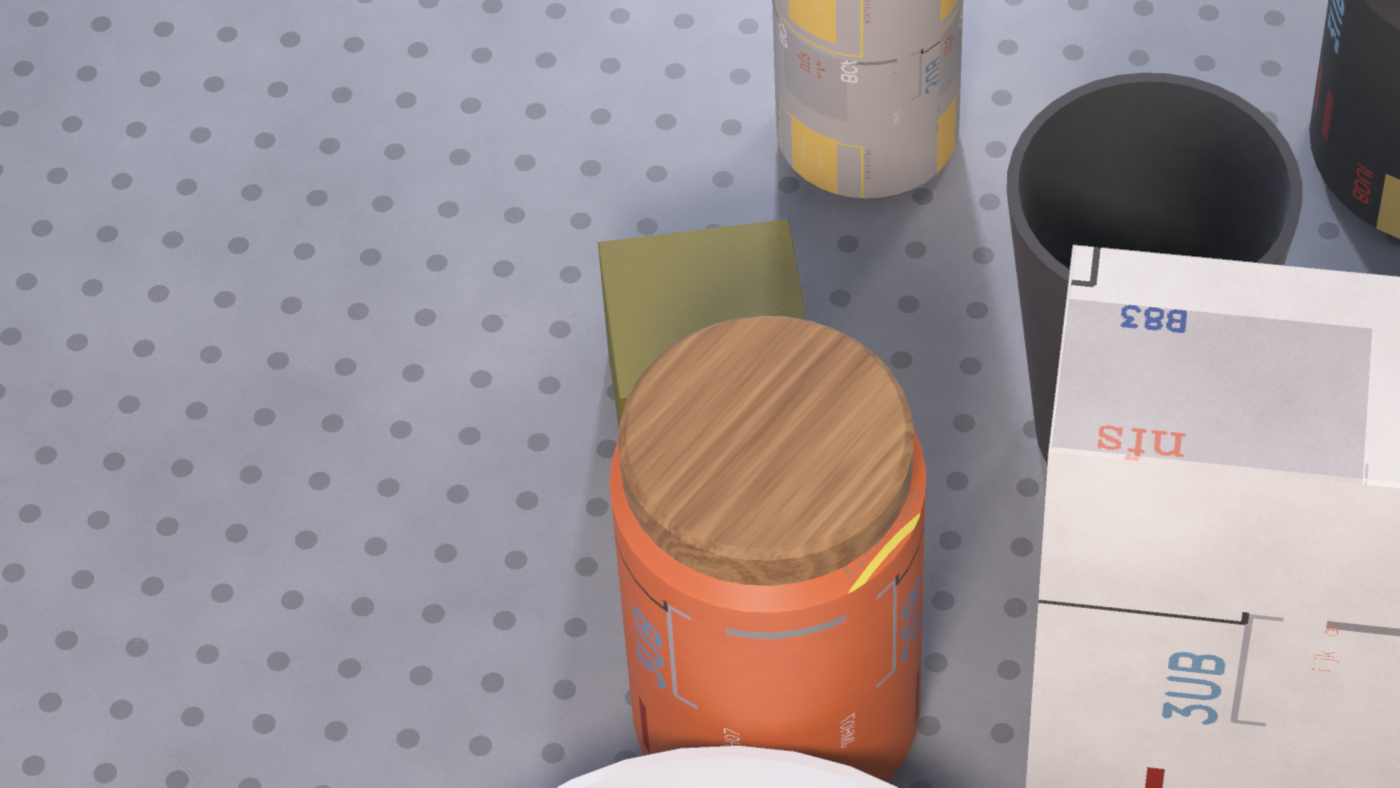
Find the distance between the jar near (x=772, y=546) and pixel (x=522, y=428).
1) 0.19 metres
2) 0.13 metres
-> 1
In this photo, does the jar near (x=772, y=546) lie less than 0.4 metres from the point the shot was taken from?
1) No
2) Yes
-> 1
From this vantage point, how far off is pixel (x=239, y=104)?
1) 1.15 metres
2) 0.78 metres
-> 1
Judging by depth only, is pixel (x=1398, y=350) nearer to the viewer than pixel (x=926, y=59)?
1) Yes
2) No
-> 1
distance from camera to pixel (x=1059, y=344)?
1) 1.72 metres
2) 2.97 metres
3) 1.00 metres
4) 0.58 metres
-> 3
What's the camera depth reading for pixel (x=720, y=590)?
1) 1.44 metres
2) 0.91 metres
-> 2
